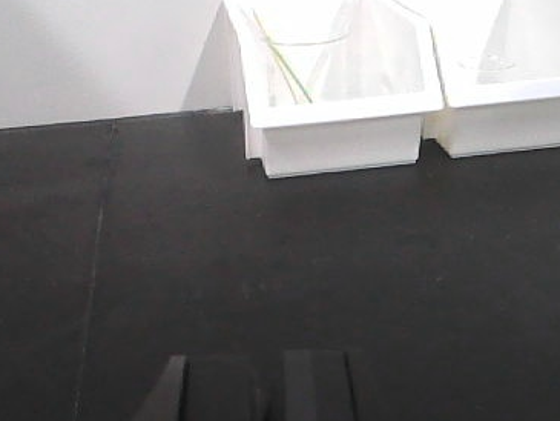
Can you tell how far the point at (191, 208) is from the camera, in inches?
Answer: 23.7 in
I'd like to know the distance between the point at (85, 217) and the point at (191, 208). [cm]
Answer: 8.3 cm
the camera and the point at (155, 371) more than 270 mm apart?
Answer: Yep
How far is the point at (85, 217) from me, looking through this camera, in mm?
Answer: 595 mm
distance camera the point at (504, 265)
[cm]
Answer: 49.9 cm
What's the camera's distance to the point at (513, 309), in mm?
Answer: 454 mm
